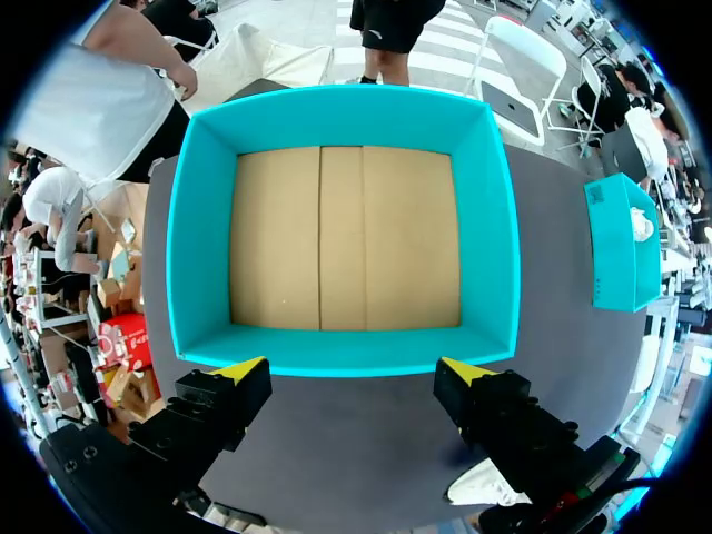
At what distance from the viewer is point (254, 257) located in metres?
0.331

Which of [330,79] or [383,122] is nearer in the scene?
[383,122]

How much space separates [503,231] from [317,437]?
0.423 m

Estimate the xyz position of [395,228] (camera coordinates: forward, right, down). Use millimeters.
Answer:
(333, 60, -63)

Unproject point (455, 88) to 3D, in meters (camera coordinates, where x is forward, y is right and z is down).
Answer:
(0.805, 0.493, -0.895)

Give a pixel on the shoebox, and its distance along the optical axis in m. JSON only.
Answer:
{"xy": [201, 223], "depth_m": 0.256}

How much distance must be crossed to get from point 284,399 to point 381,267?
267 mm

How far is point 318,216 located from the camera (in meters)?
0.331

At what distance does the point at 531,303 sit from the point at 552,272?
0.086 meters

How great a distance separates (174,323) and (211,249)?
12.2 centimetres

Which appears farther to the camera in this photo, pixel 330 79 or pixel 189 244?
pixel 330 79

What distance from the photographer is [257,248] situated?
0.331 m

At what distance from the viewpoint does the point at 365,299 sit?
33.2cm

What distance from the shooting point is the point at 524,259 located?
34.0 centimetres

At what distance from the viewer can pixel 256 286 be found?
0.331 meters

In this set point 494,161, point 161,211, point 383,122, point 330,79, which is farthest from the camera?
point 330,79

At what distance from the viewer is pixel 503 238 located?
21.9cm

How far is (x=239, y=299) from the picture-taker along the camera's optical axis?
1.085 feet
